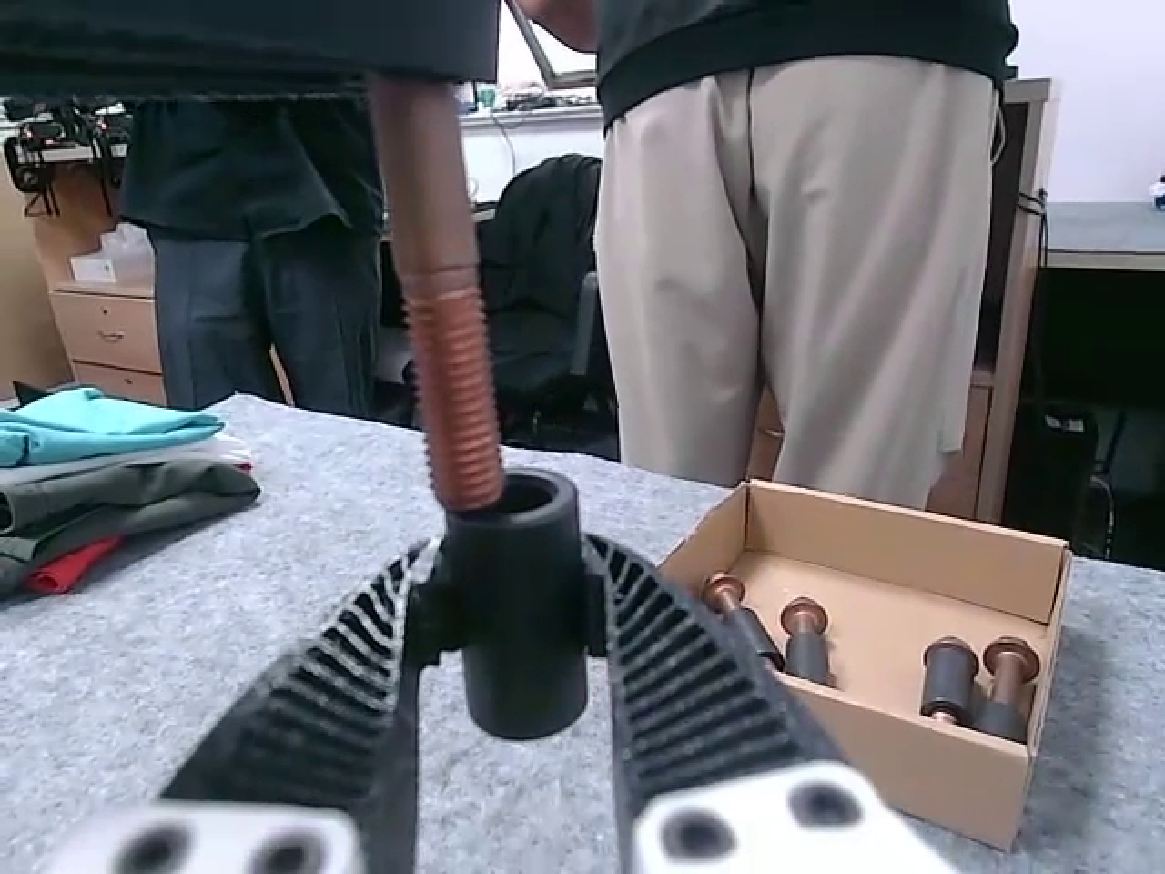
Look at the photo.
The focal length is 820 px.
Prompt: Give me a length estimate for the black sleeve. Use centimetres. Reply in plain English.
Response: Best guess, 4.2 cm.

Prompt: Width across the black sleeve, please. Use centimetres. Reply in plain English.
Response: Maybe 2.4 cm.

